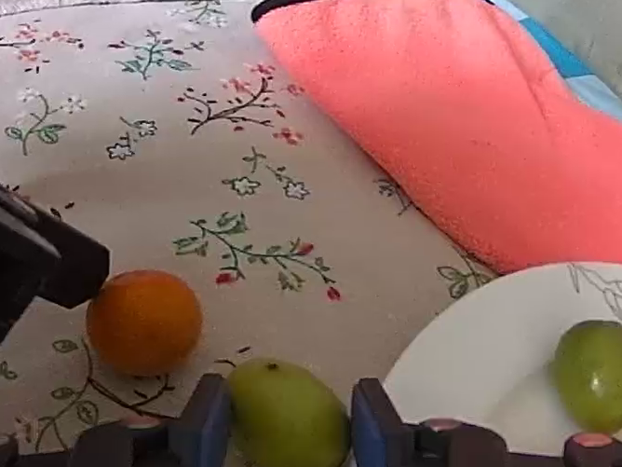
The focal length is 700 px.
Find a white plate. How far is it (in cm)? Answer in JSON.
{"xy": [482, 340], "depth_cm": 20.1}
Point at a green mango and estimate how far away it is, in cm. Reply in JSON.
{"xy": [287, 424], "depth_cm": 14.2}
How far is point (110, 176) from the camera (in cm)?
24.2
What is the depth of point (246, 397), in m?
0.15
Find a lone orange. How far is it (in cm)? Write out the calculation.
Pixel: (142, 322)
Opposite edges: (85, 324), (203, 324)
Apparent size = 203 - 85 = 118 px
Actual size ≈ 3.2 cm
Depth = focal length × actual size / apparent size = 700 × 3.2 / 118 = 19.0 cm
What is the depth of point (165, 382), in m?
0.19
